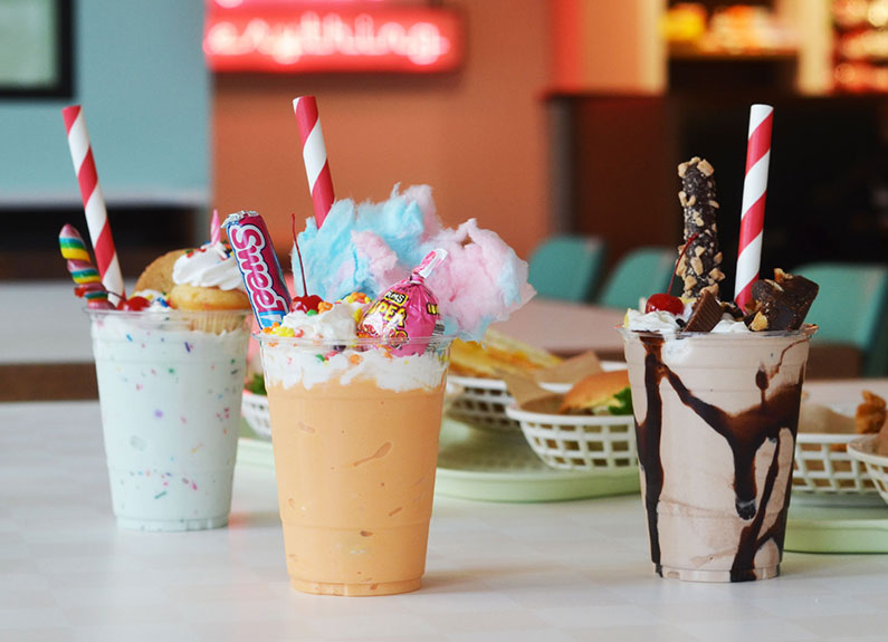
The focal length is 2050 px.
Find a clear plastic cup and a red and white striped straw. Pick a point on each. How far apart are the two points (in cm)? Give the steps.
Clear plastic cup: pixel (355, 459), depth ≈ 101.3 cm
Red and white striped straw: pixel (754, 201), depth ≈ 105.9 cm
Difference across the image ≈ 24.2 cm
Depth difference = 105.9 - 101.3 = 4.6 cm
Total distance = sqrt(difference across the image^2 + depth difference^2) = sqrt(24.2^2 + 4.6^2) = 24.6 cm
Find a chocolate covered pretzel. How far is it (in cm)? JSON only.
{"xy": [699, 229], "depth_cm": 106.4}
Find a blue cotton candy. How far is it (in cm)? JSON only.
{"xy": [401, 248], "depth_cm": 107.5}
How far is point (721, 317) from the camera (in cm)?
103.5
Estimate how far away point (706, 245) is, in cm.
106.6
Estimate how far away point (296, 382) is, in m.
1.017
